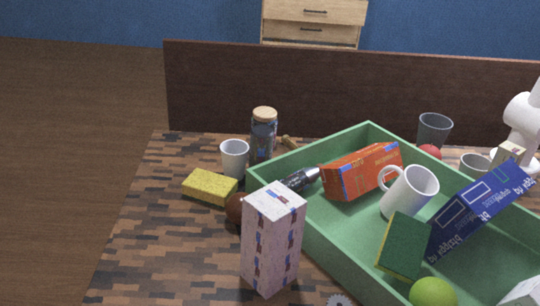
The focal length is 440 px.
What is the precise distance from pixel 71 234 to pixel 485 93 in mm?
1564

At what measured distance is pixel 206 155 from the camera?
3.663ft

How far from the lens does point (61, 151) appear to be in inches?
84.07

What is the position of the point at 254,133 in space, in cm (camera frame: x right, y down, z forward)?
(-3.4, -4.3, 96.2)

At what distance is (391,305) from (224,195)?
0.400 m

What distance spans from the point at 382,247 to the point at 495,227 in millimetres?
337

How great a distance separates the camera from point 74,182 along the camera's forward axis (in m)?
1.950

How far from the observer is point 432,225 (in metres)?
0.815

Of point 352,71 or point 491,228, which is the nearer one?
point 491,228

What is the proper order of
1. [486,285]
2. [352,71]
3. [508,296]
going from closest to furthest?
1. [508,296]
2. [486,285]
3. [352,71]

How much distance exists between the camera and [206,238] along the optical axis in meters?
0.876

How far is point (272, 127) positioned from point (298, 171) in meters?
0.170

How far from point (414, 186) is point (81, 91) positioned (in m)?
2.290

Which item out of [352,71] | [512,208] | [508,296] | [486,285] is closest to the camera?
[508,296]

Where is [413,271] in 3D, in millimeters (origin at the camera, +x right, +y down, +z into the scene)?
(248, 204, 759)

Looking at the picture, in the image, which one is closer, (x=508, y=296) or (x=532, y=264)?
(x=508, y=296)

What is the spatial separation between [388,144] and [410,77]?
0.438 metres

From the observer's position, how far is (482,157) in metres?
1.056

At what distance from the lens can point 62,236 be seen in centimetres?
167.6

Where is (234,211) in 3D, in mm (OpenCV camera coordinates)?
(-72, 116, 875)

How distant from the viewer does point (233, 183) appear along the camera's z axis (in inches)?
38.09

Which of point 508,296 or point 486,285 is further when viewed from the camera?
point 486,285

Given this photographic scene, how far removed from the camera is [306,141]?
3.946ft
